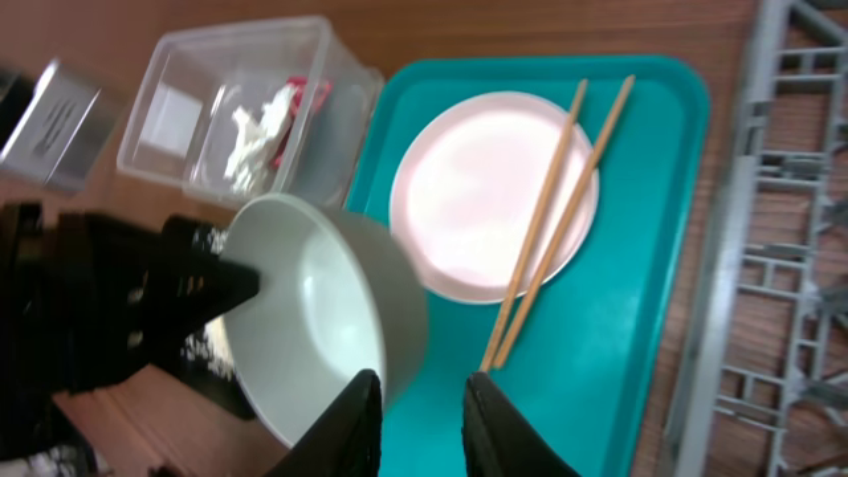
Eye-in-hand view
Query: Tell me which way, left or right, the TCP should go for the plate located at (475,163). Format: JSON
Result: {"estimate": "right"}
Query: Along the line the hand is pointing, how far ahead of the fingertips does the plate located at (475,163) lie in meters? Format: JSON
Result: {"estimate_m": 0.31}
